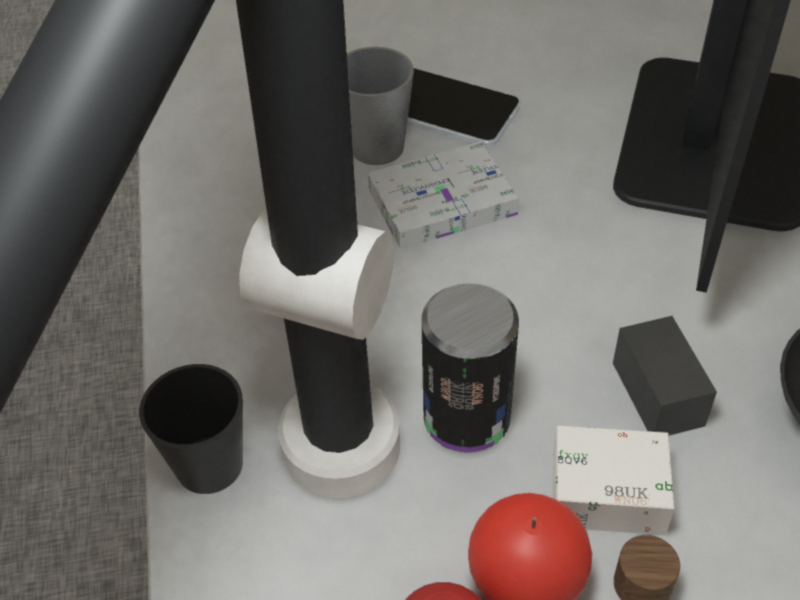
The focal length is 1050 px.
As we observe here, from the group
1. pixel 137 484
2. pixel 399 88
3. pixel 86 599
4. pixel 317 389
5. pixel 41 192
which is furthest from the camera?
pixel 137 484

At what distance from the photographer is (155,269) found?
0.912 meters

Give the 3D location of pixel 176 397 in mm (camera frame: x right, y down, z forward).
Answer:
(-161, 70, 754)

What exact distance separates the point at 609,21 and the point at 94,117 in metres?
0.864

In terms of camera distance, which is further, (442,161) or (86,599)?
(86,599)

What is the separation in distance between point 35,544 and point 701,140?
1.041m

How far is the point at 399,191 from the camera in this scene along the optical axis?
0.936 meters

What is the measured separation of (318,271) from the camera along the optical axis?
60.1 centimetres

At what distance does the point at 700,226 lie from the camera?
3.041 ft

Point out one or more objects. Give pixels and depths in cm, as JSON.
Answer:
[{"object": "block", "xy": [663, 376], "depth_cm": 76.6}, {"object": "cup", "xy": [381, 110], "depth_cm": 93.4}]

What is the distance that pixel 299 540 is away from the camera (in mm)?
736

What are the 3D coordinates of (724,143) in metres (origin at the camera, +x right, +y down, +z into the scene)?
(0.247, -0.119, 0.798)

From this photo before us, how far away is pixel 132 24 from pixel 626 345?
1.671 feet

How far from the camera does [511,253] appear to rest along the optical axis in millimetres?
912

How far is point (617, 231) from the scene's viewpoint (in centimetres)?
92.6

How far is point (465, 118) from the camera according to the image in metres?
1.021

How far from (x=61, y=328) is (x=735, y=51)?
1.193 metres

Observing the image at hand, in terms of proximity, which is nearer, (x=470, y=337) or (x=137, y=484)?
(x=470, y=337)
